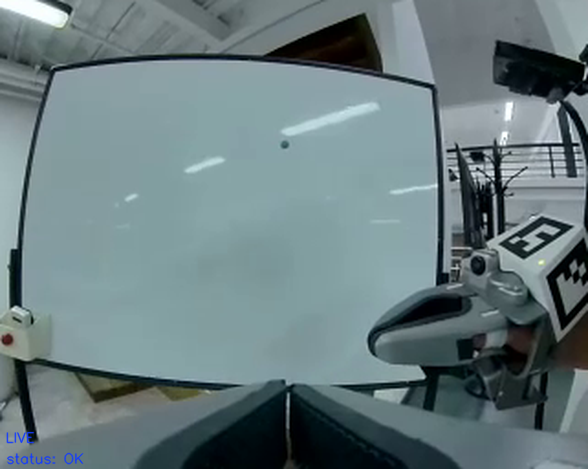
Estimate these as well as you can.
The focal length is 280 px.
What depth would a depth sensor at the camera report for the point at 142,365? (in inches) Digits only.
23.9

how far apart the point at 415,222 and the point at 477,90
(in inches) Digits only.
216.3

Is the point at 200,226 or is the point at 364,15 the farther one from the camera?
point at 364,15

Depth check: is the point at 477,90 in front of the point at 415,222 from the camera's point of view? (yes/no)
no

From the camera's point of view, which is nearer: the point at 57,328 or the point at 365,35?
point at 57,328

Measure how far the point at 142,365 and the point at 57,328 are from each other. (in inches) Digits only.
10.6

